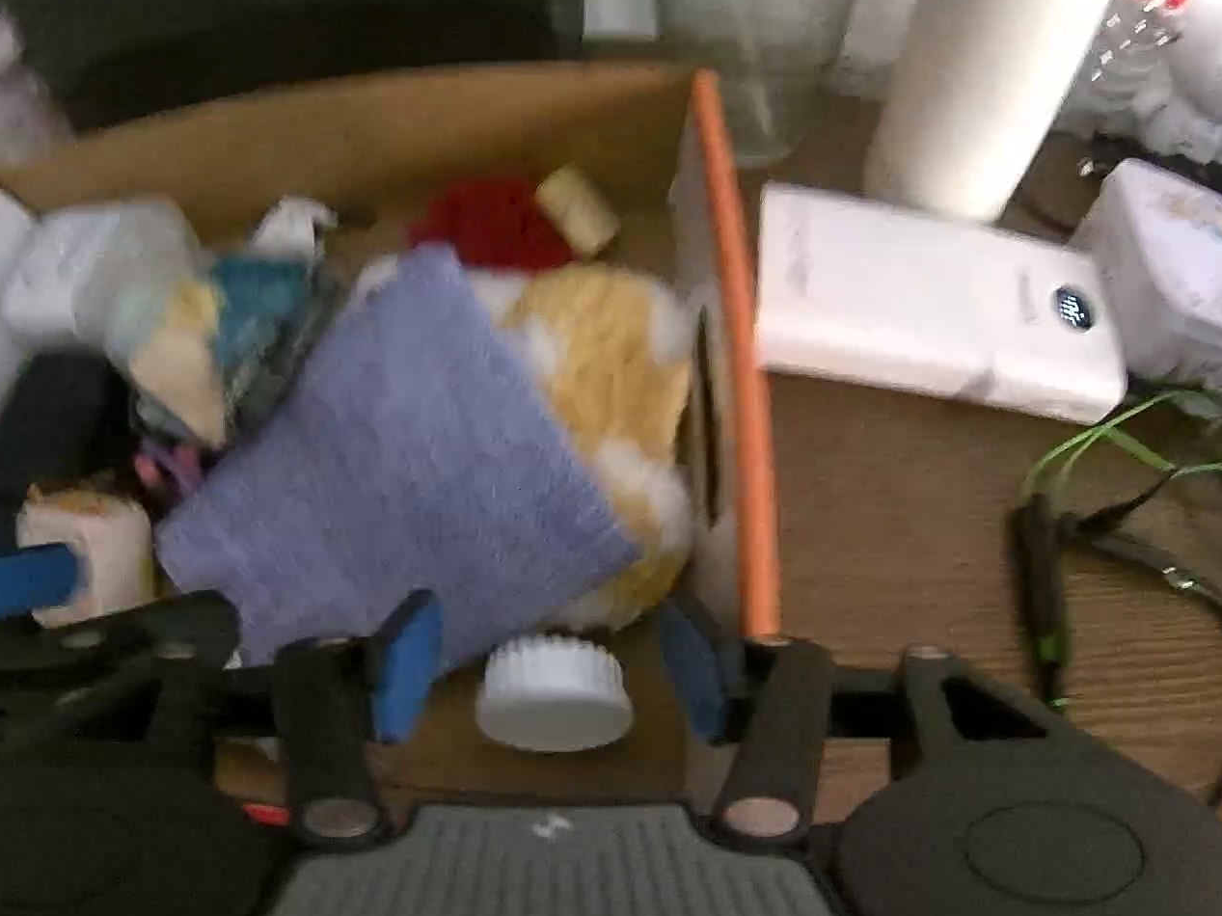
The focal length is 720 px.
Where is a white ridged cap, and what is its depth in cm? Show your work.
Position in the image: (553, 692)
Edge pixels: (476, 693), (628, 693)
Apparent span = 628 − 476 = 152 px
True span ≈ 3.8 cm
Distance from the camera = focal length × true span / apparent span = 720 × 3.8 / 152 = 18.0 cm
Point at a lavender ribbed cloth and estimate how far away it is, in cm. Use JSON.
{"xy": [398, 456], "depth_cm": 18.4}
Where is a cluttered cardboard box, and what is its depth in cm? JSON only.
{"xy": [398, 128], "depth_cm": 24.0}
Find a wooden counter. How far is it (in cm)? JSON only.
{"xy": [890, 514], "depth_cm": 22.1}
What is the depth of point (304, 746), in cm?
6.6
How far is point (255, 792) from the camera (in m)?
0.195
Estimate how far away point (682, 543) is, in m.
0.181
